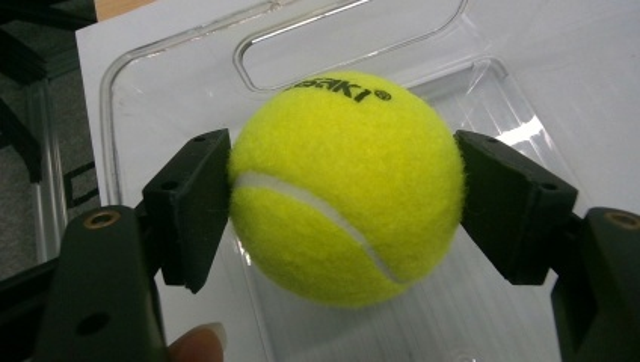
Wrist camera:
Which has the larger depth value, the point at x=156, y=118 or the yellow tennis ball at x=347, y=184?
point at x=156, y=118

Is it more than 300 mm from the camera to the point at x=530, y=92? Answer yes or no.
No

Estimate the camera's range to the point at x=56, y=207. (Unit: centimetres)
91.0

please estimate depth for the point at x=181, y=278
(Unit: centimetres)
8.0

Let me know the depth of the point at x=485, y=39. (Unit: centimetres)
16.7

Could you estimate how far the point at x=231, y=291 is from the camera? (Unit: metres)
0.149

